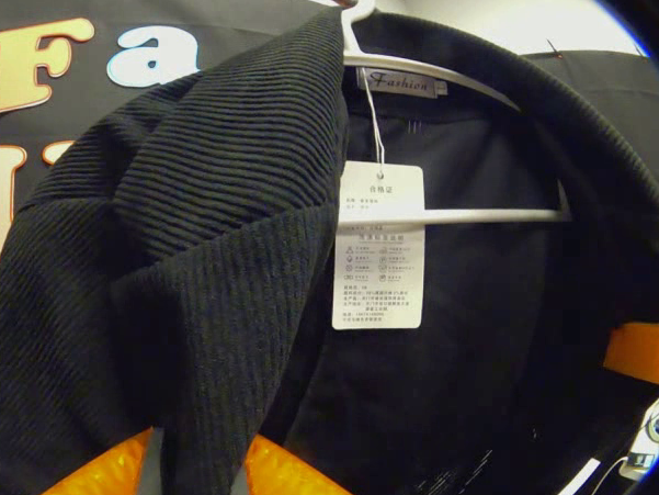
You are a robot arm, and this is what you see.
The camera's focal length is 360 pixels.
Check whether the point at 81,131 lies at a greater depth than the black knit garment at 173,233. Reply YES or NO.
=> YES
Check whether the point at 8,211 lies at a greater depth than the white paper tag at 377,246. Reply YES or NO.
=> YES
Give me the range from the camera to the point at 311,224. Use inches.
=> About 4.6 inches from the camera.
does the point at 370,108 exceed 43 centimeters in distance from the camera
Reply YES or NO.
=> NO
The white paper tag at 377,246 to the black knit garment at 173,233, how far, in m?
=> About 0.106 meters, straight-line.
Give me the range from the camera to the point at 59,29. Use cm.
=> Maybe 58.5 centimeters.
